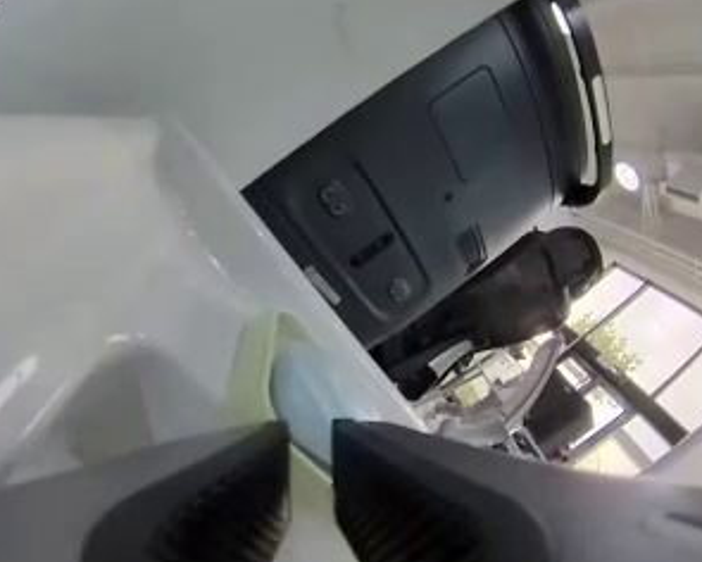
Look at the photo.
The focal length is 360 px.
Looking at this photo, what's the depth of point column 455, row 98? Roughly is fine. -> Around 49 centimetres
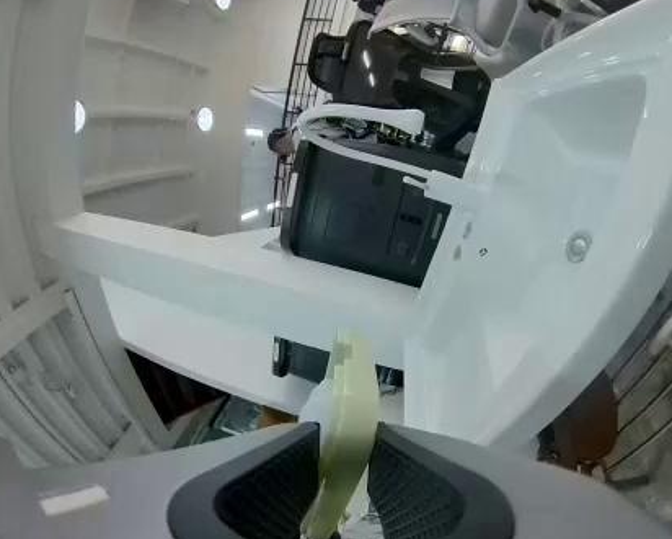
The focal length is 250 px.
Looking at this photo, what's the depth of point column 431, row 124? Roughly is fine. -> Around 108 centimetres
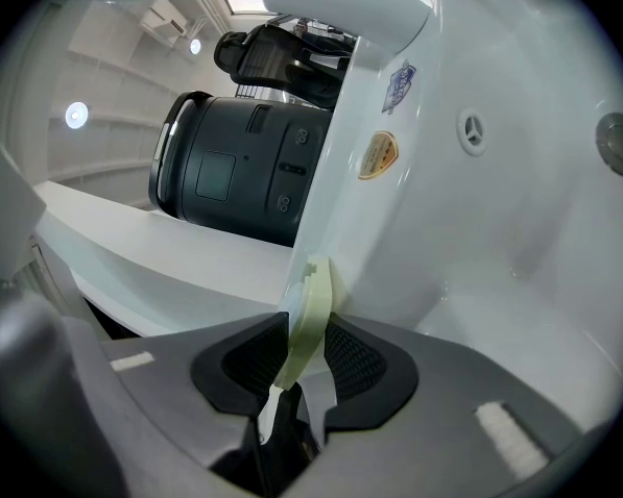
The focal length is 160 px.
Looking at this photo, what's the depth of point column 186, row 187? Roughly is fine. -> Around 43 centimetres
